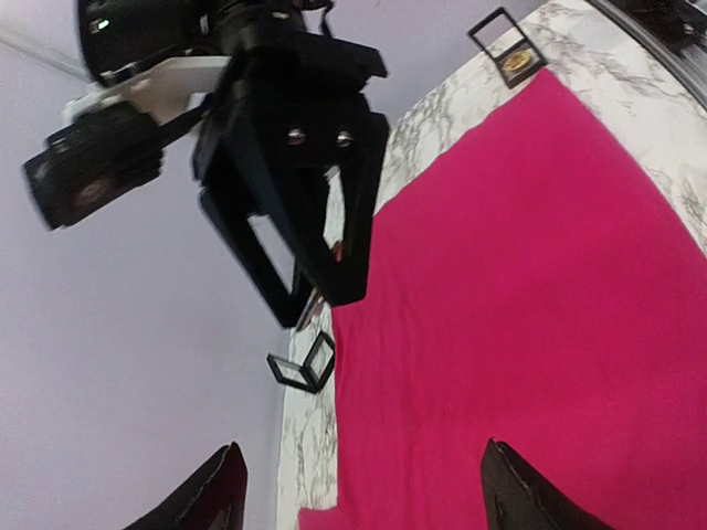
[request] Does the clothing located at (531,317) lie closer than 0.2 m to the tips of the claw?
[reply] no
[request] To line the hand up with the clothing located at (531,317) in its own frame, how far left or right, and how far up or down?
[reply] right: 0.156 m and down: 0.082 m
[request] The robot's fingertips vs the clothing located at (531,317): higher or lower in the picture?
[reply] lower
